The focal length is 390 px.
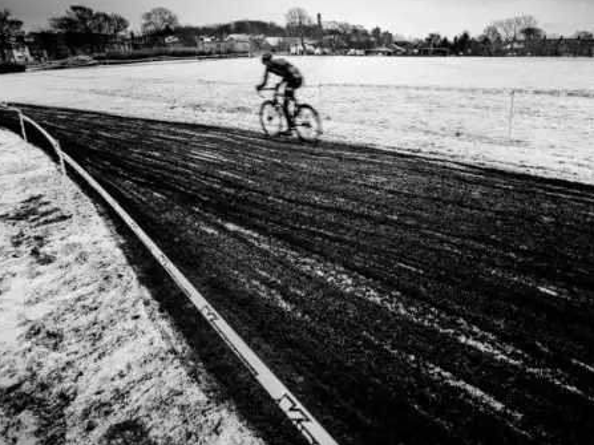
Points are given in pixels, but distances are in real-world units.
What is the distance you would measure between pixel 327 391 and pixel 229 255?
2519 mm

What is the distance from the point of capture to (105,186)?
8.09 metres

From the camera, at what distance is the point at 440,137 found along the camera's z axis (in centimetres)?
1056

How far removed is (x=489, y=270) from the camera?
13.2ft

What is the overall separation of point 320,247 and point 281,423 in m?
2.51

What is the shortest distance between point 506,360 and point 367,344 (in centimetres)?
111

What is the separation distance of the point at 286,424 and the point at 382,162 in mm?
6502

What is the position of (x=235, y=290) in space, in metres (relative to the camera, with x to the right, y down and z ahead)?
(-0.60, 0.72, 4.28)

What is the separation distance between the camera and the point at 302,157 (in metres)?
9.08

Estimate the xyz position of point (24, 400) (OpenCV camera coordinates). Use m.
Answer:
(-2.02, 1.36, 3.32)

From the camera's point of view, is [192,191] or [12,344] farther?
[192,191]

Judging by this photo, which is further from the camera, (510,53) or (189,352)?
(510,53)

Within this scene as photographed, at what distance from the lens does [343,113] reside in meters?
14.9

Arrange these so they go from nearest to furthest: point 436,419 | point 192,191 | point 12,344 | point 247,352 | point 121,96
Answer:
point 436,419, point 247,352, point 12,344, point 192,191, point 121,96

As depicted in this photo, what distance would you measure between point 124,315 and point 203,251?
1.29 m

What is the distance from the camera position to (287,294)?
161 inches

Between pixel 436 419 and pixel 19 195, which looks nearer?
pixel 436 419

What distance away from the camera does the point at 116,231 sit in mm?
6064

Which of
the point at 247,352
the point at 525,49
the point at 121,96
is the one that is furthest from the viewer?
the point at 525,49

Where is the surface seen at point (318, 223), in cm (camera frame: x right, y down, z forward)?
(35, 2, 561)

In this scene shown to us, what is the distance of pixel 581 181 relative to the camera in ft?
21.2

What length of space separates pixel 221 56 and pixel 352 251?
66311 mm

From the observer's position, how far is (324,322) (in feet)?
11.8
